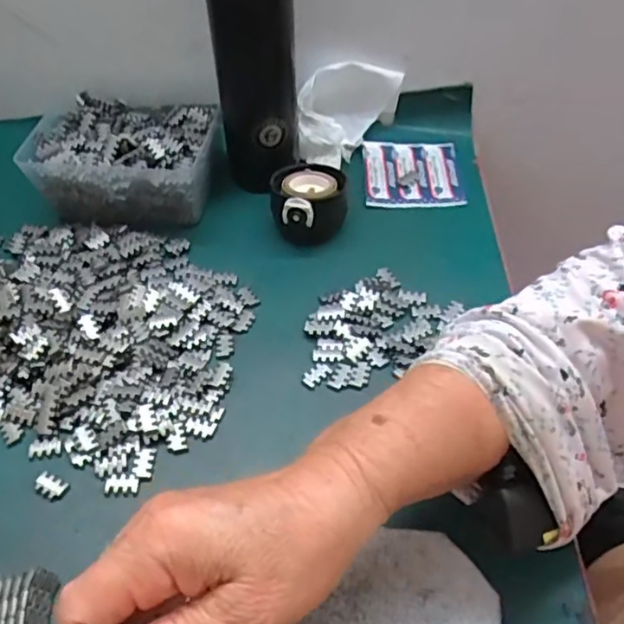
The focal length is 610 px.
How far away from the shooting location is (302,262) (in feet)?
1.62

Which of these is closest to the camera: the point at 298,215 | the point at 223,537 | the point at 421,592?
the point at 223,537

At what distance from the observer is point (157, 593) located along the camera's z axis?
0.22 m

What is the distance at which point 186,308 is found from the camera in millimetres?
452

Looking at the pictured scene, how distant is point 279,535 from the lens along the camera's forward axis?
9.03 inches

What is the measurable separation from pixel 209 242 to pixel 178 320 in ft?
0.31

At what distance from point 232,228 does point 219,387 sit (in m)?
0.17

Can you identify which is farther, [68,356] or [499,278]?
[499,278]

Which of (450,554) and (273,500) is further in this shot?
(450,554)

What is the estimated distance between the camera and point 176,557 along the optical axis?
8.67 inches

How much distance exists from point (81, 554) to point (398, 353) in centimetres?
23.1

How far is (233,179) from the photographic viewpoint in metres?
0.57

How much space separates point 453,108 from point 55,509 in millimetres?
476

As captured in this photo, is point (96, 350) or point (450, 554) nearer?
point (450, 554)

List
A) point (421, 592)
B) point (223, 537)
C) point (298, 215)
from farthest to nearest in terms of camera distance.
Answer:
1. point (298, 215)
2. point (421, 592)
3. point (223, 537)

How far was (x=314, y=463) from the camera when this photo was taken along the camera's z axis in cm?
26.2

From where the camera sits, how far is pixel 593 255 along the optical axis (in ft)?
1.04

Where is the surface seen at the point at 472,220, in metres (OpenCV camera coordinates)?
(0.135, -0.078, 0.521)

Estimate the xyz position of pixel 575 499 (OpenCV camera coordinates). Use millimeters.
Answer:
(121, 86, 285)

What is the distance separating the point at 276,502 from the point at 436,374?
0.10 m

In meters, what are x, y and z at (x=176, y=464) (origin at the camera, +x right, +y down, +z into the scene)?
(-0.083, 0.094, 0.377)

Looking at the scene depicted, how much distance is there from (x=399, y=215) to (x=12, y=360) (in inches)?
12.81

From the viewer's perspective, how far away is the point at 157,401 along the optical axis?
397mm
